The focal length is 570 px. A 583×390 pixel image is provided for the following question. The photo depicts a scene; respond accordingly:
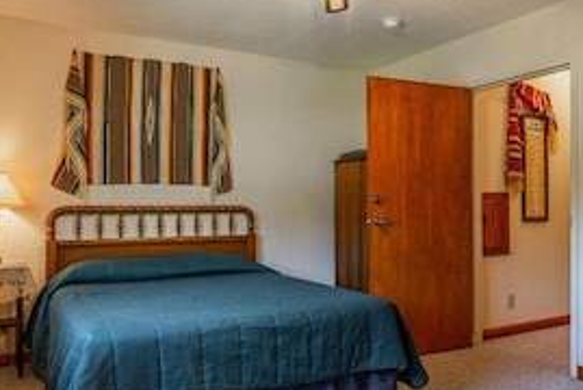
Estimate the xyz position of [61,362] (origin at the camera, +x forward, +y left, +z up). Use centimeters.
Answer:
(256, 97, -73)

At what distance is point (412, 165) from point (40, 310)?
2648 mm

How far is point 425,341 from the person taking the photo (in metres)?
4.11

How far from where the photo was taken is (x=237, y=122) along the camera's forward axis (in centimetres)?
492

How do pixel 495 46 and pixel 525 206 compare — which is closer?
pixel 495 46

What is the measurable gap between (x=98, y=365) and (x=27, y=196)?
2.31 m

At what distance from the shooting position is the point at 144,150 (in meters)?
4.54

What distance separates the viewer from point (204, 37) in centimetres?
455

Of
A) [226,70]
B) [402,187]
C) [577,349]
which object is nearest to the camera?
[577,349]

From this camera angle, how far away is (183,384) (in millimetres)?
2422

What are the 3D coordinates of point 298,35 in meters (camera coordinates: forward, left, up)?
(4.43, -0.08, 1.22)

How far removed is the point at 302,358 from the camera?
8.72 feet

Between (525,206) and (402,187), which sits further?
(525,206)

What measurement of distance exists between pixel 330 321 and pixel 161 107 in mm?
2552

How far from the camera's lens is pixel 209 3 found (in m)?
3.76

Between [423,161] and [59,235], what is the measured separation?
2693 mm

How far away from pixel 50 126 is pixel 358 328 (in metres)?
2.76

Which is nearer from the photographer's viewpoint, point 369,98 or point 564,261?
point 369,98

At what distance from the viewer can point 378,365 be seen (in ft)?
9.23

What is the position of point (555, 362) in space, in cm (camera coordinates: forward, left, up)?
(379, -185, -117)

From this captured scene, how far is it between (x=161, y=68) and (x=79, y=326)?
2.57 meters

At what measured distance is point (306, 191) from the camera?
518 centimetres

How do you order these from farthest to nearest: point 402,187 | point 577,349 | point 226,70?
1. point 226,70
2. point 402,187
3. point 577,349
